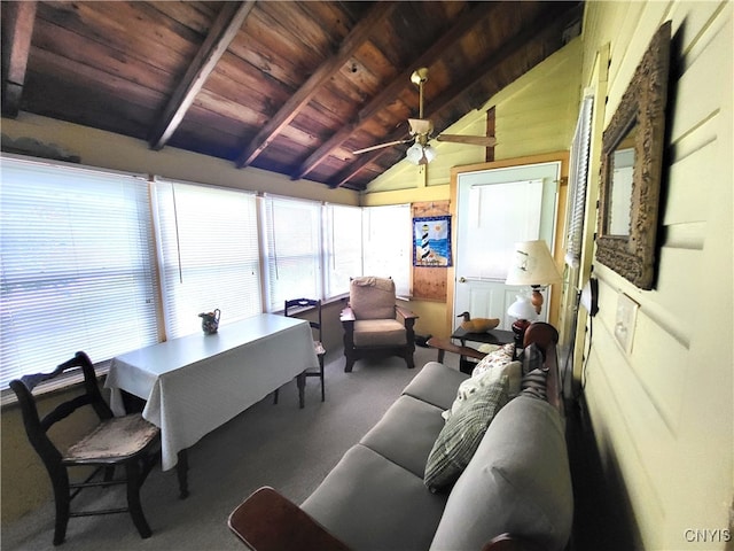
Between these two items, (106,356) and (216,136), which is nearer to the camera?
(106,356)

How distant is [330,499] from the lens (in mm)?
1068

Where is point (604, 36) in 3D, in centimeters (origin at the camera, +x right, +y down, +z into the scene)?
(121, -121, 143)

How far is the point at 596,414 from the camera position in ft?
3.67

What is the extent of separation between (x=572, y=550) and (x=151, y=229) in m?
2.81

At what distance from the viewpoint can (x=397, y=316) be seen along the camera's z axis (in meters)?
3.54

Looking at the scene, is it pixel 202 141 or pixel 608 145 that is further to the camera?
pixel 202 141

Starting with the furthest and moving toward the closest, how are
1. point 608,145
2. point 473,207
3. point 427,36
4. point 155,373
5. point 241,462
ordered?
point 473,207
point 427,36
point 241,462
point 155,373
point 608,145

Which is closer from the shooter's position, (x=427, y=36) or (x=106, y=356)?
(x=106, y=356)

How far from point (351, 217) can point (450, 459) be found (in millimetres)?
3552

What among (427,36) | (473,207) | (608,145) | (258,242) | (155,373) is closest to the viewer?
(608,145)

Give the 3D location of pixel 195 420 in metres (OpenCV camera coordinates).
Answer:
(-1.01, 0.85, 1.65)

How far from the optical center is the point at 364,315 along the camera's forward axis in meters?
3.58

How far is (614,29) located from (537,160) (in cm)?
197

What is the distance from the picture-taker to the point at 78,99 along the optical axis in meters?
1.67

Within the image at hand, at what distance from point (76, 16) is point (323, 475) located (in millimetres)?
2791

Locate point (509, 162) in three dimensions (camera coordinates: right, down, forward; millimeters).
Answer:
(1616, -1278, 3184)

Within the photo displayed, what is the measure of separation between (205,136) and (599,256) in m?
2.76

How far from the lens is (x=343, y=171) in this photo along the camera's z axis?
12.0 feet

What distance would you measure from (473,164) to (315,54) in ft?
7.14

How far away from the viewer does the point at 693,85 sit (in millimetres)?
484

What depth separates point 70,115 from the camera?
169 centimetres

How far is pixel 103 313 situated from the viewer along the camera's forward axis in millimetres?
1857
